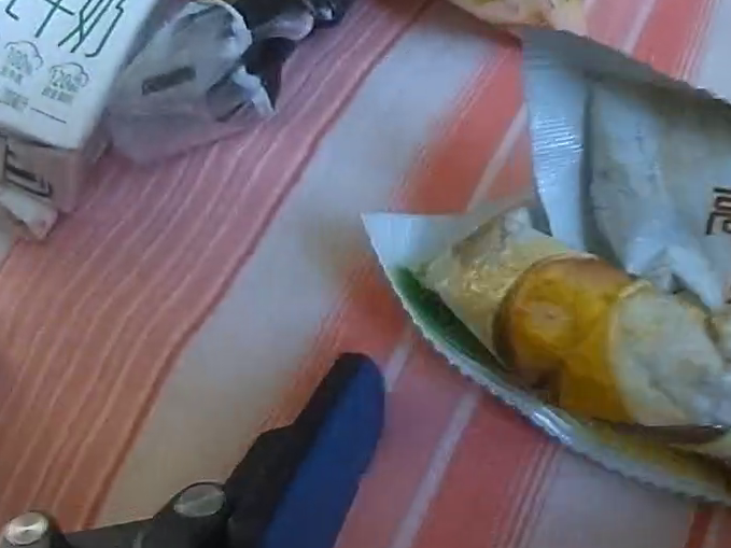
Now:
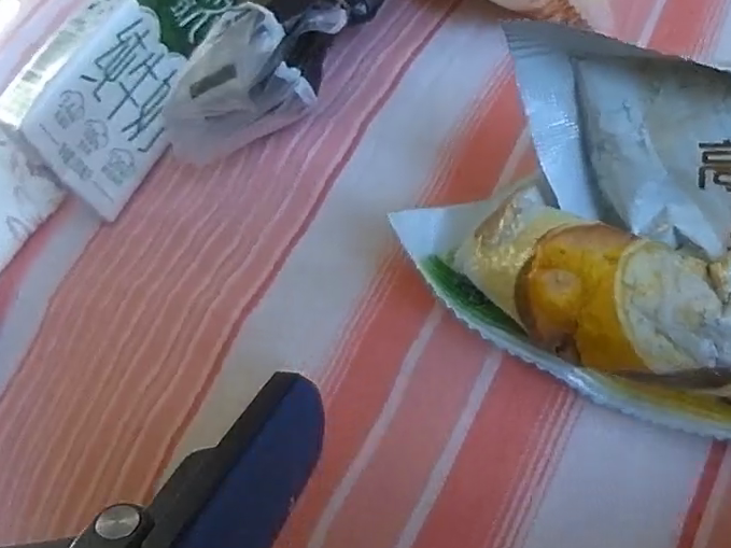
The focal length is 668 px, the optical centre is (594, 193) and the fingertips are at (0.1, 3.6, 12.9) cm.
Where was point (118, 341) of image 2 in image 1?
[45, 355]
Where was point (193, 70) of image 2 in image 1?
[148, 62]
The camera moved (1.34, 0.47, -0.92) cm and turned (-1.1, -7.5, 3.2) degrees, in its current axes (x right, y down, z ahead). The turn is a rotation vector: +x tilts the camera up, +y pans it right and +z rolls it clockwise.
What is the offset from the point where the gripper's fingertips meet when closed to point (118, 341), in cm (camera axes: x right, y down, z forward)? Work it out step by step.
Same point in image 1: (45, 355)
Lens distortion: too large to triangulate
Depth ≈ 14.2 cm
Right of the camera ≈ -12.7 cm
Down from the camera ≈ 4.0 cm
From the fingertips = (right, down, depth) − fingertips = (-12.7, 4.0, 14.2) − (0.1, 3.6, 12.9) = (-12.8, 0.4, 1.3) cm
If I closed now, would that point be between the fingertips? no
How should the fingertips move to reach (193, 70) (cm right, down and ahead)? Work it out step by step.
Same point in image 1: (148, 62)
Lens distortion: too large to triangulate
Depth ≈ 14.0 cm
Right of the camera ≈ -9.8 cm
Down from the camera ≈ -3.0 cm
From the fingertips = (right, down, depth) − fingertips = (-9.8, -3.0, 14.0) − (0.1, 3.6, 12.9) = (-9.9, -6.6, 1.1) cm
If I closed now, would that point be between the fingertips? no
